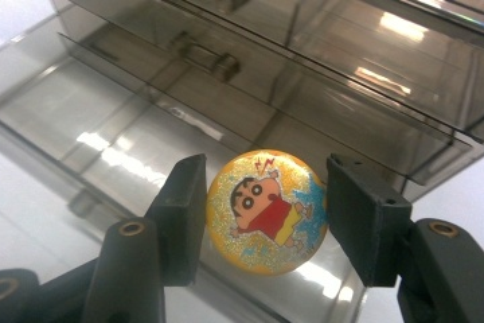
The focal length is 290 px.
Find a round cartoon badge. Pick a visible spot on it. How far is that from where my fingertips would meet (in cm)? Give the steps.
Where the fingertips would meet: at (264, 178), depth: about 11.2 cm
Round cartoon badge: at (266, 220), depth: about 8.5 cm
Forward = object depth - fingertip depth = 8.5 - 11.2 = -2.7 cm
Right of the fingertips: about -0.2 cm
Down from the fingertips: about 1.1 cm
Straight-line distance = sqrt(forward^2 + right^2 + down^2) = sqrt((-2.7)^2 + (-0.2)^2 + 1.1^2) = 2.9 cm
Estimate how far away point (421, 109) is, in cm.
10.5
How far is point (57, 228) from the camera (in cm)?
14.2
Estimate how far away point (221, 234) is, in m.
0.085
